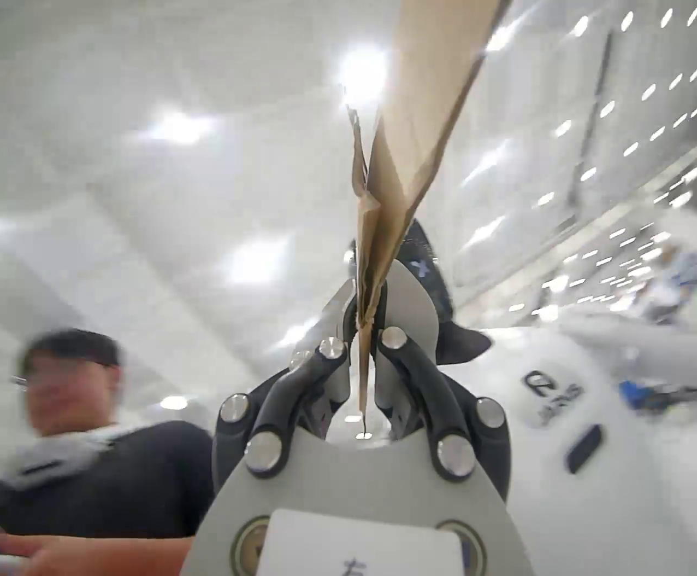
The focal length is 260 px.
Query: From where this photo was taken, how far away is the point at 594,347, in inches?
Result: 16.2
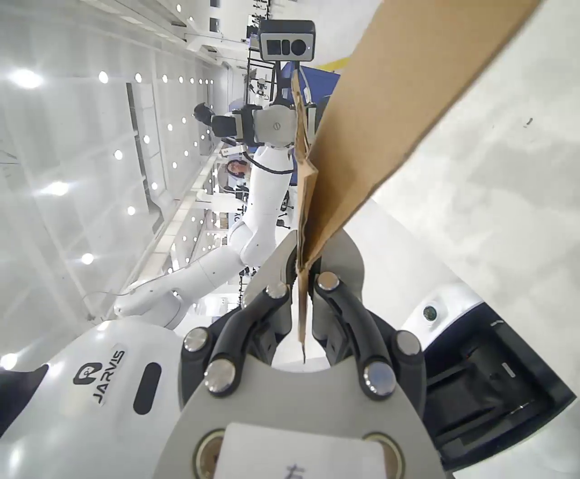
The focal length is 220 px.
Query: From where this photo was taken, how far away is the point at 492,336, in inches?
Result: 24.7
